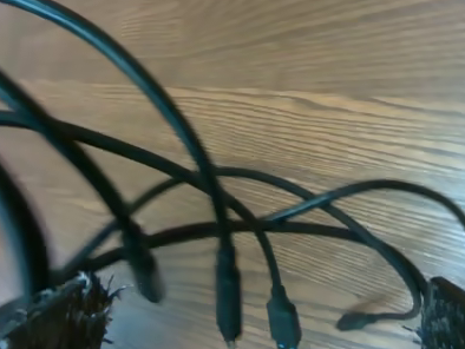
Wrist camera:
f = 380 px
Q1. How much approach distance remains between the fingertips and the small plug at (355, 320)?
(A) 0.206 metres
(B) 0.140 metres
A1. B

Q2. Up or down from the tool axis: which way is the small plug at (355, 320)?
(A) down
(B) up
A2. A

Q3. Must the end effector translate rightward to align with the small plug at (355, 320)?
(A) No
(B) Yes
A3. B

